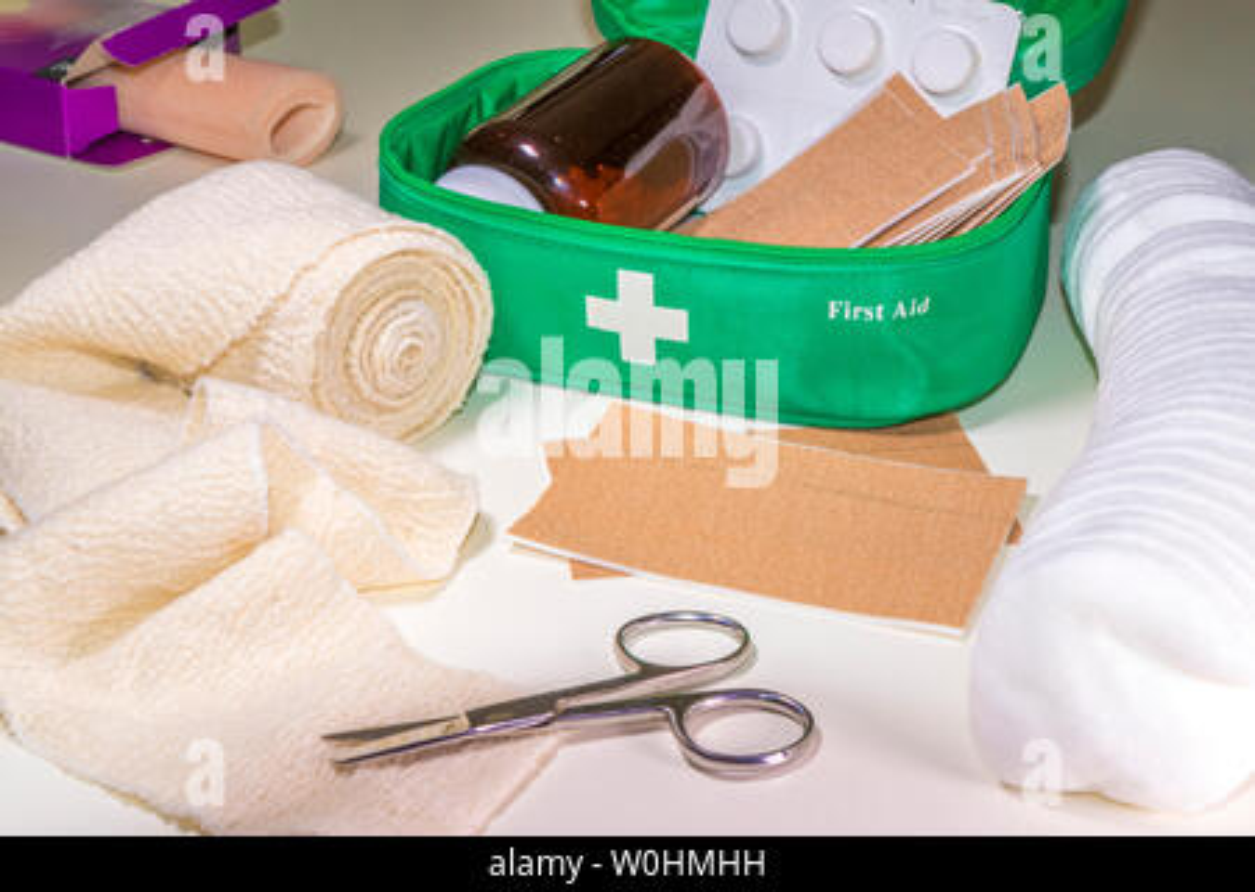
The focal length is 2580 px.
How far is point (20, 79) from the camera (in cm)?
75.0
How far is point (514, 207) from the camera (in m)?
0.61
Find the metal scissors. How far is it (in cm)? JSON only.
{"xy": [620, 706], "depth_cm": 49.9}
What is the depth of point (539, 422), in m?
0.62
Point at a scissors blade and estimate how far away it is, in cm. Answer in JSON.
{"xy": [442, 728], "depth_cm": 49.1}
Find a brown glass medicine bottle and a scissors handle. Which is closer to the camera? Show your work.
Brown glass medicine bottle: at (603, 140), depth ≈ 64.2 cm
Scissors handle: at (704, 712), depth ≈ 50.9 cm
Comparison: 50.9 < 64.2
Closer to the camera: scissors handle
